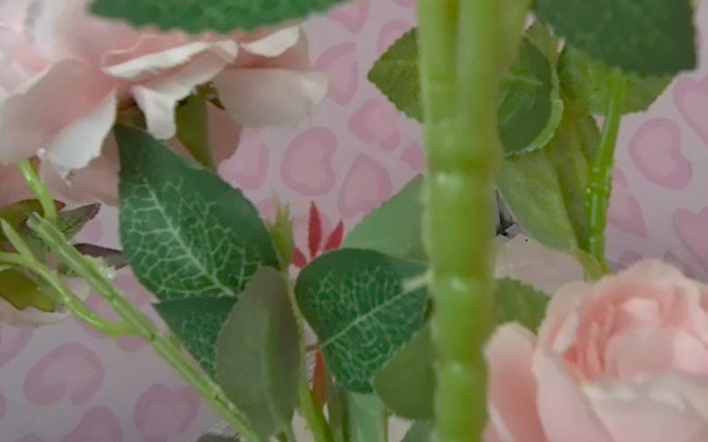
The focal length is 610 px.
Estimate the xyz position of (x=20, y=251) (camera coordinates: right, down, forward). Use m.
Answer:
(-0.089, 0.006, 0.186)

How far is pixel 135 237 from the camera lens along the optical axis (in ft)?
0.48

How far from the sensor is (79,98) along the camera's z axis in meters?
0.14

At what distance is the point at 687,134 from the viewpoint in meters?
0.54

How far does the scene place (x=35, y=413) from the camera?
598 millimetres

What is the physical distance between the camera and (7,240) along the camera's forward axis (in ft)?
0.63

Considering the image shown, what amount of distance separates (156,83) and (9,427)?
54.0 centimetres

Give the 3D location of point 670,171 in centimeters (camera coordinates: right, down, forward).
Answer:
(31.8, -4.5, 56.8)

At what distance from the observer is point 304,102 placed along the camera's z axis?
0.532ft

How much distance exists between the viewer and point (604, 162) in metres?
0.17

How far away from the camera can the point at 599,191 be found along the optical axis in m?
0.16

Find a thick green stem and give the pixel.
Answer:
(458, 260)
